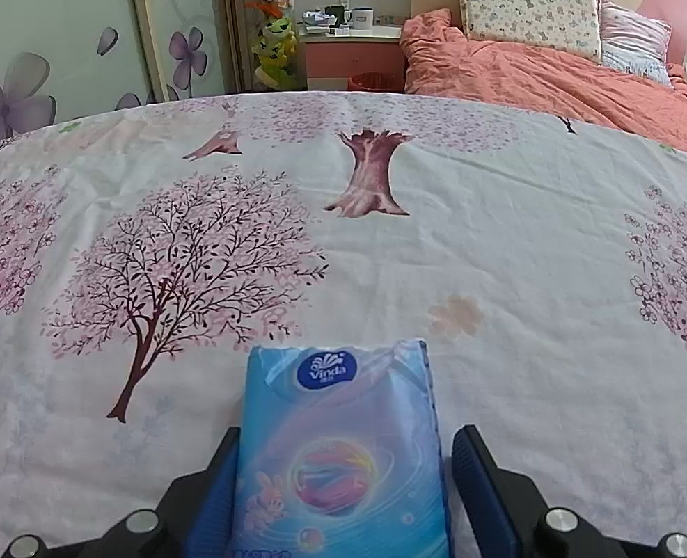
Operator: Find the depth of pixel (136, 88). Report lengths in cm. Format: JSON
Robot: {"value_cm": 122}
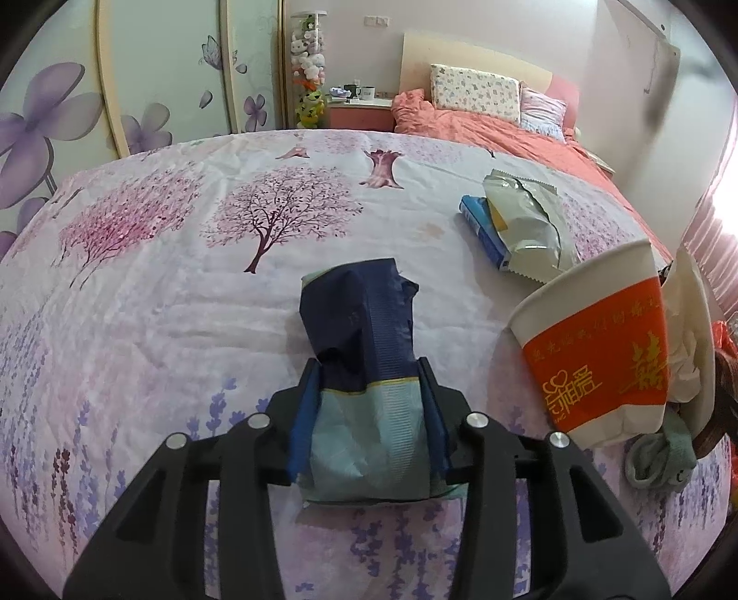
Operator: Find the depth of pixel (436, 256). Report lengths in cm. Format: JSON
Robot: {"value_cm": 18}
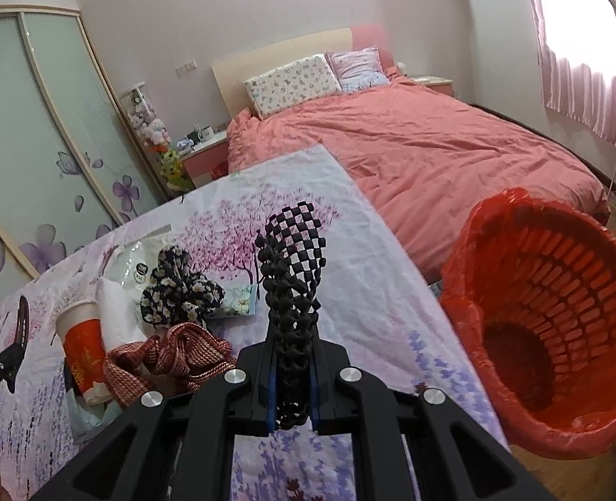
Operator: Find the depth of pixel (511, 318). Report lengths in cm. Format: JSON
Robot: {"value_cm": 33}
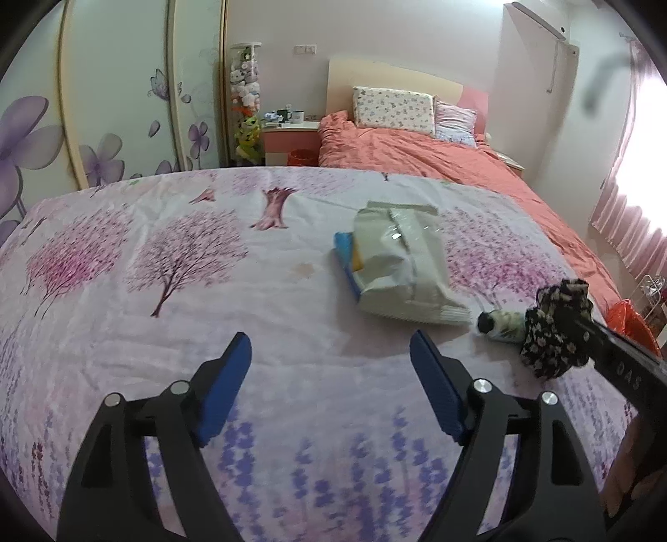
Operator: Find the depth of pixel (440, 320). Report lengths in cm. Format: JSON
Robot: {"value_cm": 17}
